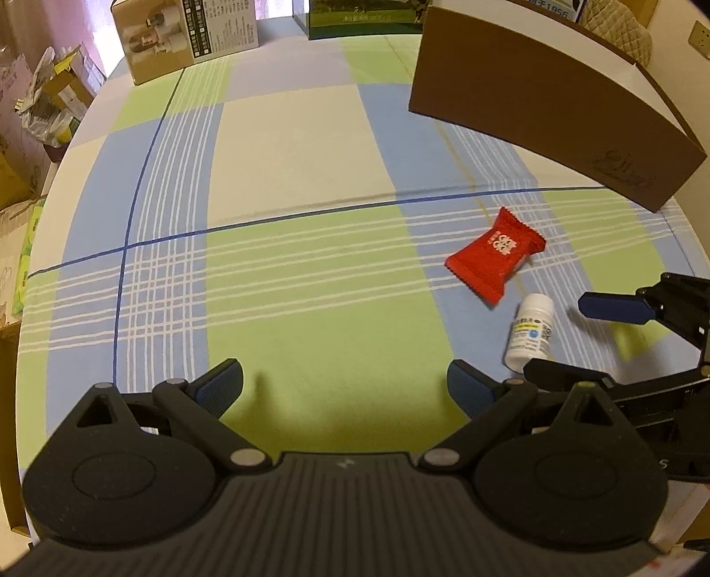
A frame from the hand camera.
(1) Which one is less deep in the scene, pixel x=274, y=181 or pixel x=510, y=338?
Solution: pixel x=510, y=338
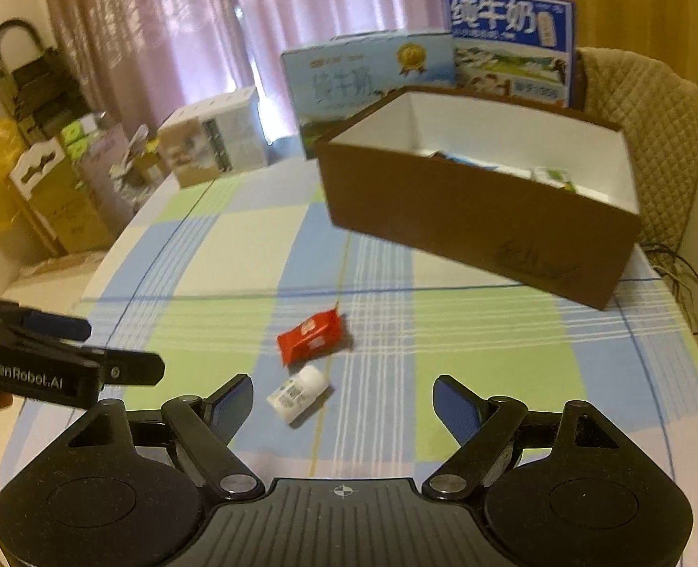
(2) Which one is less deep in the scene, pixel x=238, y=272 or pixel x=381, y=453?
Solution: pixel x=381, y=453
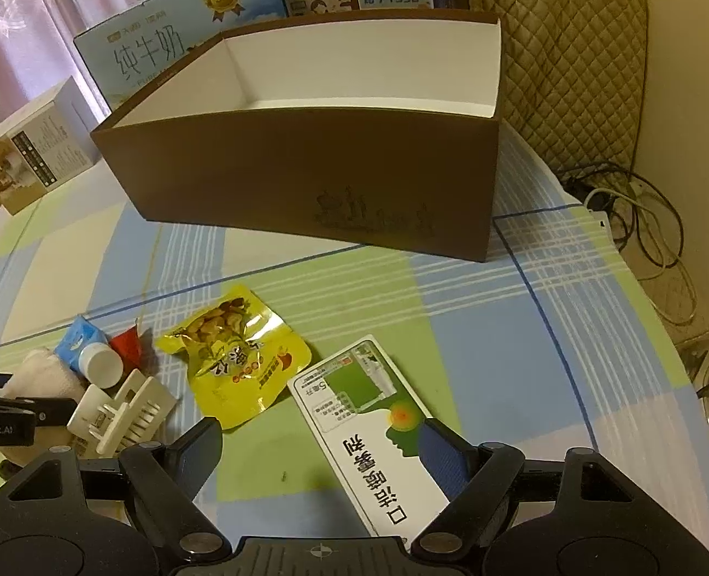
(3) Which one is less deep in the scene, pixel x=405, y=365 or pixel x=309, y=501?
Solution: pixel x=309, y=501
